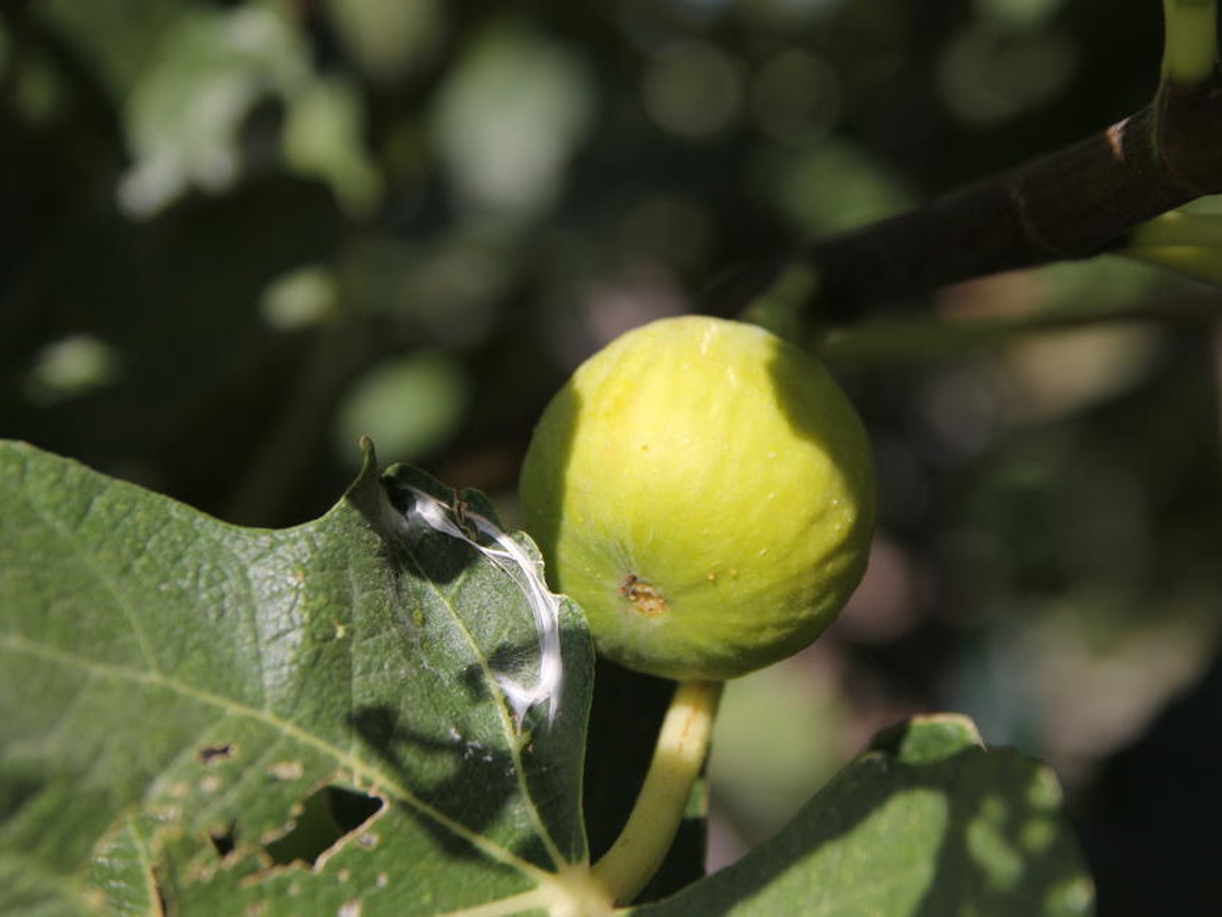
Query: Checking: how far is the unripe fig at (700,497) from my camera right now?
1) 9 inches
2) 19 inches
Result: 1) 9 inches
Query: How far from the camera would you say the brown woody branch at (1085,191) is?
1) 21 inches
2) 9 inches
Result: 2) 9 inches
